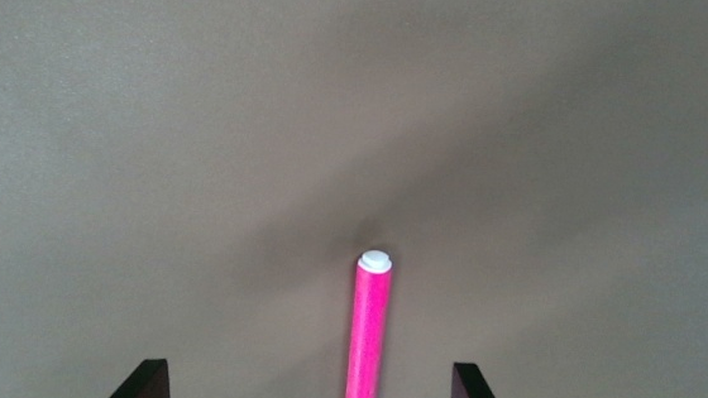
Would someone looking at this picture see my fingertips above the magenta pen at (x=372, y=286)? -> No.
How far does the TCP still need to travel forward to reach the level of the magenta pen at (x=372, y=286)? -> The magenta pen: 6 centimetres.
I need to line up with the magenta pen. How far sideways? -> I'd say 2 centimetres right.
